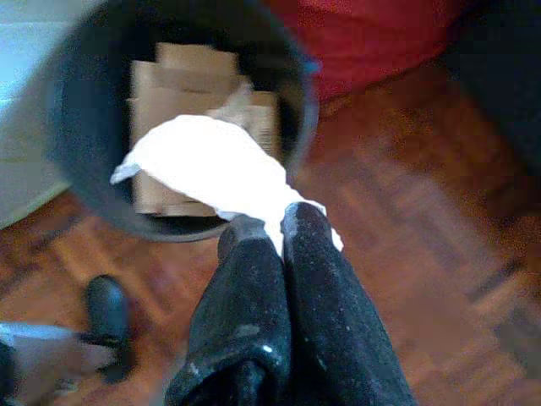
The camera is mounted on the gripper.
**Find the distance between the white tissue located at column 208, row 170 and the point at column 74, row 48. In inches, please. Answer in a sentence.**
The vector from the white tissue located at column 208, row 170 to the point at column 74, row 48 has a length of 14.7 in.

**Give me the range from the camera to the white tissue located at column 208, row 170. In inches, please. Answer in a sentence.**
The white tissue located at column 208, row 170 sits 3.6 in from the camera.

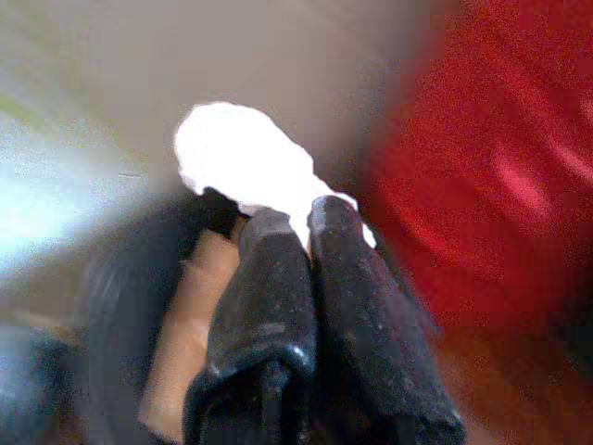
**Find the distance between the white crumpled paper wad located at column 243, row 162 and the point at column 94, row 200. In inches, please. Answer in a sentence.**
The vector from the white crumpled paper wad located at column 243, row 162 to the point at column 94, row 200 has a length of 10.9 in.

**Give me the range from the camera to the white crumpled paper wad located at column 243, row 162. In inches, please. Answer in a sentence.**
The white crumpled paper wad located at column 243, row 162 sits 3.8 in from the camera.

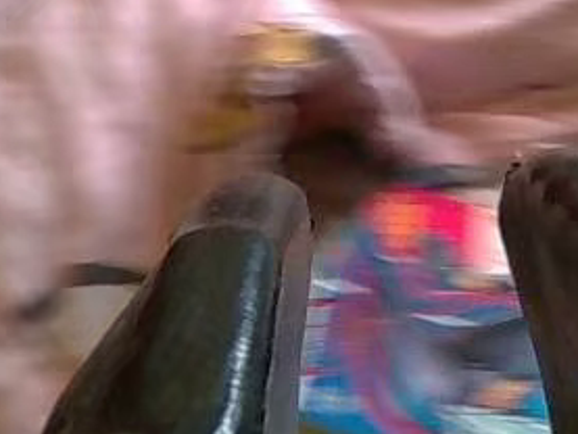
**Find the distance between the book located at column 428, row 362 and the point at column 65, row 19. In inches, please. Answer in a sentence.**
The vector from the book located at column 428, row 362 to the point at column 65, row 19 has a length of 9.5 in.

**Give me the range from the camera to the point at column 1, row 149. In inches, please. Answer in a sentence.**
The point at column 1, row 149 sits 15.4 in from the camera.

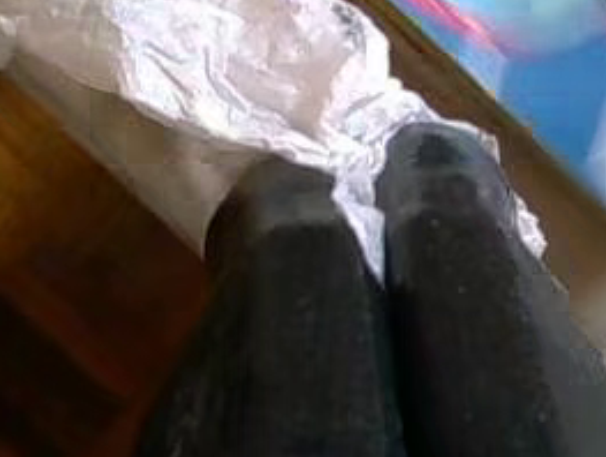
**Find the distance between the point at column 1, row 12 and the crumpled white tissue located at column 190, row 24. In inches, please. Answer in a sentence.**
The vector from the point at column 1, row 12 to the crumpled white tissue located at column 190, row 24 has a length of 0.9 in.

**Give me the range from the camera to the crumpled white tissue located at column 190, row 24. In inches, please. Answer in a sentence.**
The crumpled white tissue located at column 190, row 24 sits 3.8 in from the camera.

